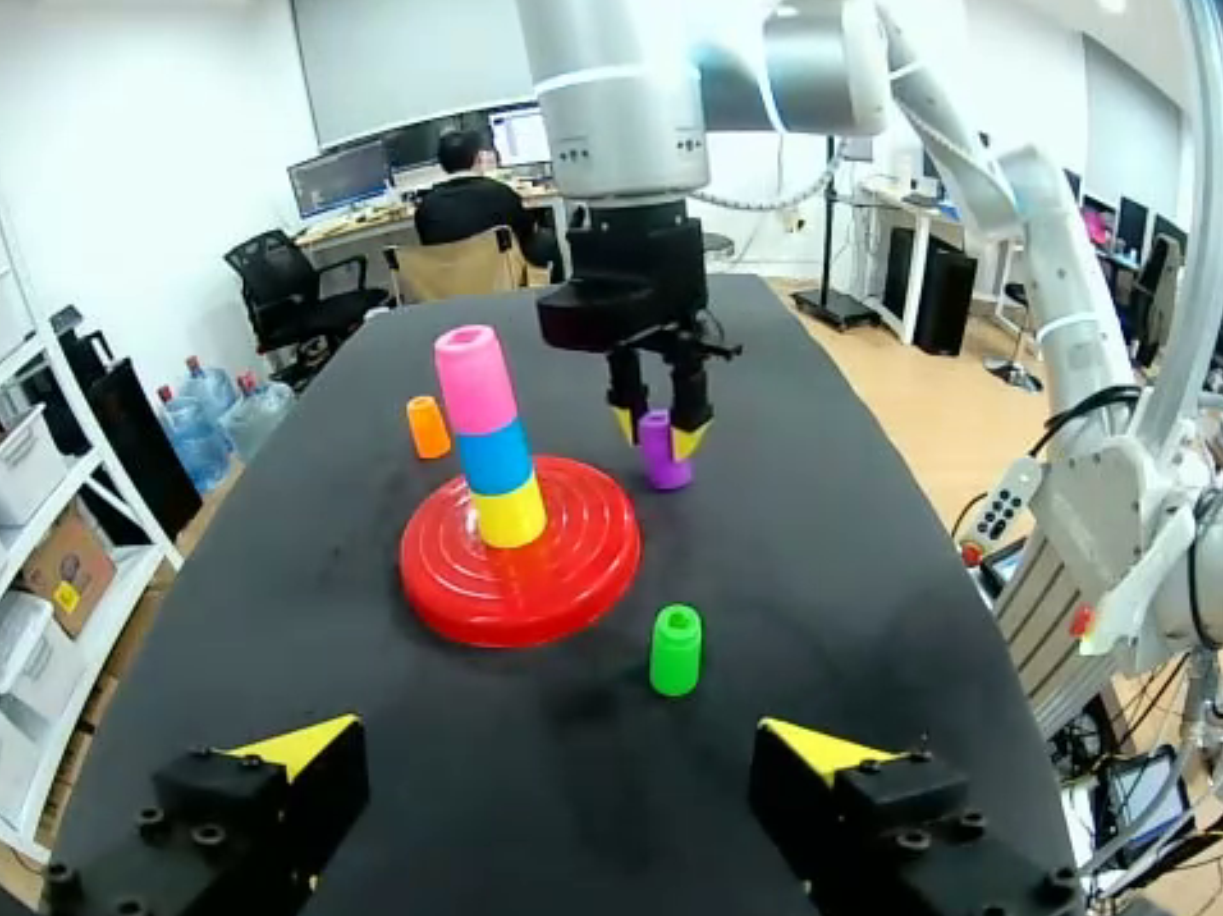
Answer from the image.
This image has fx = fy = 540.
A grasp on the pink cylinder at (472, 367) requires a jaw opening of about 3.9cm.
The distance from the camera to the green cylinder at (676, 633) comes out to 25.9cm.
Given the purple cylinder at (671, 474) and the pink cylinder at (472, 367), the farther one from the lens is the purple cylinder.
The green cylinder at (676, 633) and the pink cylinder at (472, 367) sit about 17.5cm from each other.
